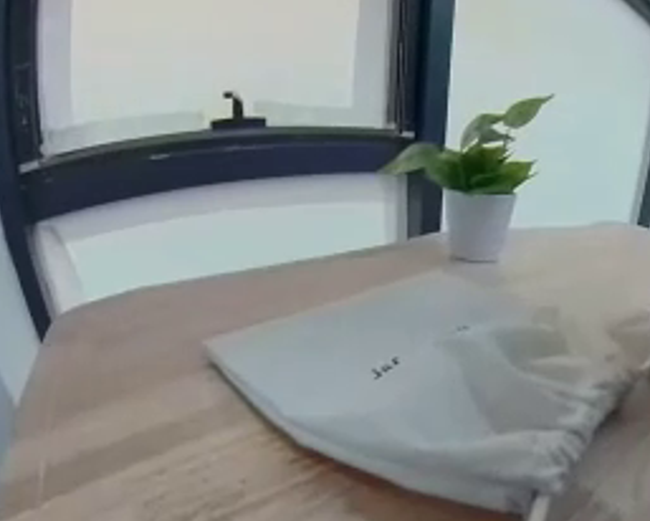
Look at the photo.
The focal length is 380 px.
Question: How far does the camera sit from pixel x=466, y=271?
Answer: I'd say 48.0 centimeters.

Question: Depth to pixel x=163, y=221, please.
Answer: About 83.1 centimeters from the camera.

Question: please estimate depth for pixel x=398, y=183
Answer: That's 104.8 centimeters.

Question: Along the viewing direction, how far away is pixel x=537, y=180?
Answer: 130.2 centimeters.

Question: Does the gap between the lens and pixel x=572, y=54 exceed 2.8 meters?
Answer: No

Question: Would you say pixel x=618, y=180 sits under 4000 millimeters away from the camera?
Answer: Yes

